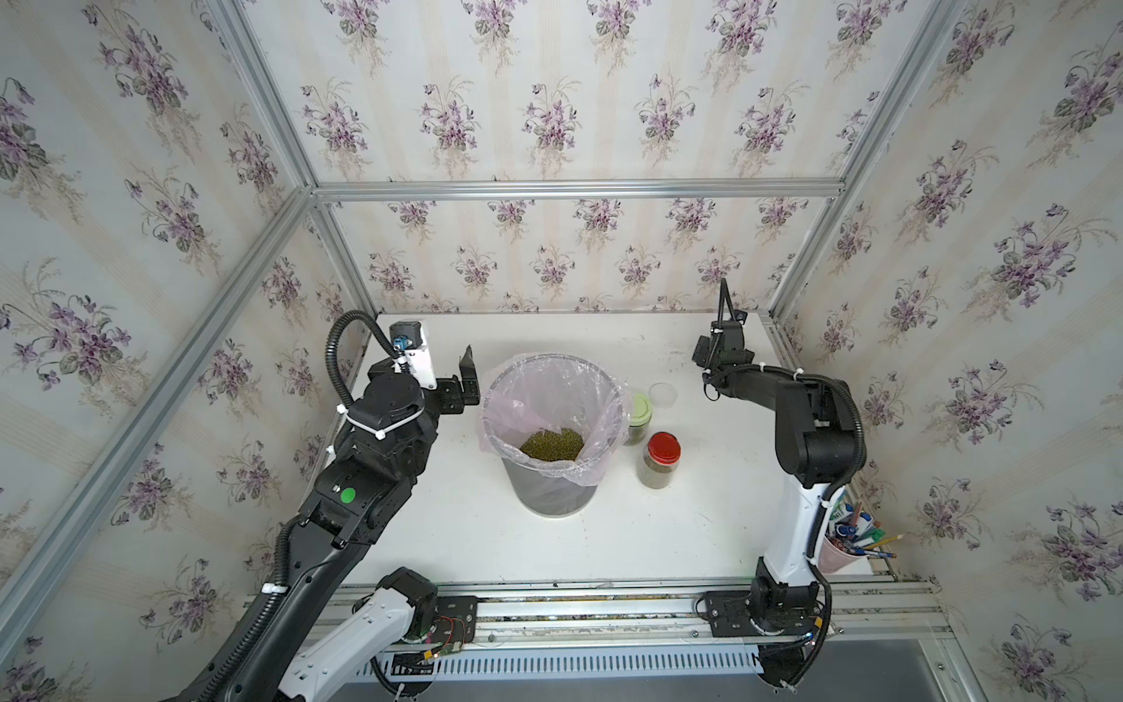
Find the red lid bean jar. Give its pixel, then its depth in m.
(663, 447), 0.826 m
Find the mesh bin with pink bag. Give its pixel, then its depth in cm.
(566, 432), 94.3 cm
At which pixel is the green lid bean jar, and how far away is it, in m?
(643, 408), 0.913 m
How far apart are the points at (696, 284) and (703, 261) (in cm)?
7.4
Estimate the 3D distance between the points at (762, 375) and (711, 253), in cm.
53.0
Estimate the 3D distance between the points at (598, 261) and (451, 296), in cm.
43.1
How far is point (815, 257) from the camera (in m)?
1.102
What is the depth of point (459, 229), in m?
1.073
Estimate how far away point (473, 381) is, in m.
0.580
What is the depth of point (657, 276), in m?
1.195
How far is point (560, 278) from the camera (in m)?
1.191
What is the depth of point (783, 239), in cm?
110.6
